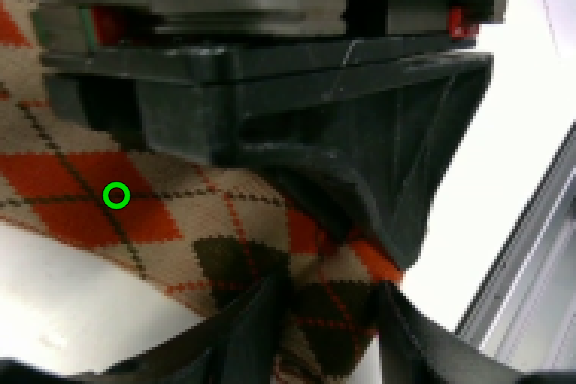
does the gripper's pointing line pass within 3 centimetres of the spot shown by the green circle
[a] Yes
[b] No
[b]
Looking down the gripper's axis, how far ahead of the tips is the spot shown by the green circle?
2 centimetres.
